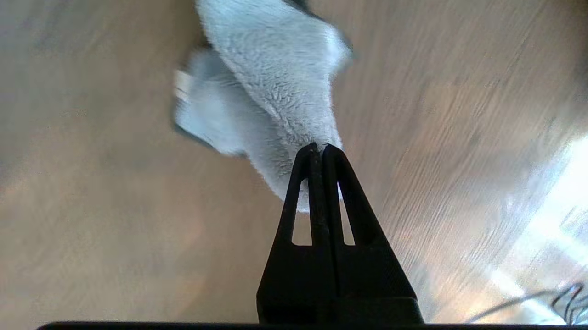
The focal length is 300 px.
> Which one is more distant from the lens: point column 405, row 100 or point column 46, row 209?
point column 405, row 100
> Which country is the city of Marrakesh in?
Marrakesh is in Morocco.
> Is the spot at pixel column 92, row 193 out past 10cm from the camera? Write 1 for yes and 0 for no.
1
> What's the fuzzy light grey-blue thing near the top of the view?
It looks like a soft cloth or small towel.
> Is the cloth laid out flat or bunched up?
It's bunched up and loosely folded, not laid out flat.
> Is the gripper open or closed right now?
It looks closed, with the fingertips together.
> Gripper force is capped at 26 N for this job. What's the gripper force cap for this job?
The cap is 26 N.
